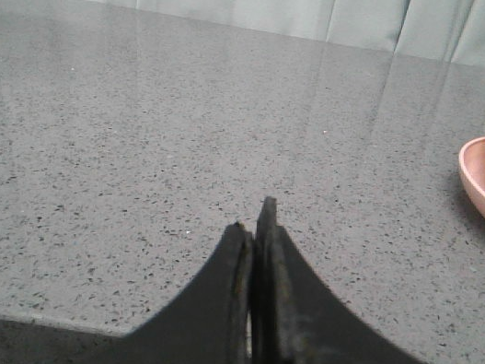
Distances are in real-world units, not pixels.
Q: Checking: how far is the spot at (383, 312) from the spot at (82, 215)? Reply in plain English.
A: The vector from the spot at (383, 312) to the spot at (82, 215) has a length of 6.3 inches.
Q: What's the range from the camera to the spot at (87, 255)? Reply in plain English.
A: From where the picture was taken, the spot at (87, 255) is about 8.7 inches away.
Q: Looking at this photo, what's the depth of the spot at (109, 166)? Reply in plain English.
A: From the lens, the spot at (109, 166) is about 11.6 inches away.
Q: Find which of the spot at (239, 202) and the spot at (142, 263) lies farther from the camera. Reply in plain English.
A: Measured from the camera, the farther of the spot at (239, 202) and the spot at (142, 263) is the spot at (239, 202).
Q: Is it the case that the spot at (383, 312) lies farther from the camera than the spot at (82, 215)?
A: No
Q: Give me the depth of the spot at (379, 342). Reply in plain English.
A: From the lens, the spot at (379, 342) is about 2.7 inches away.
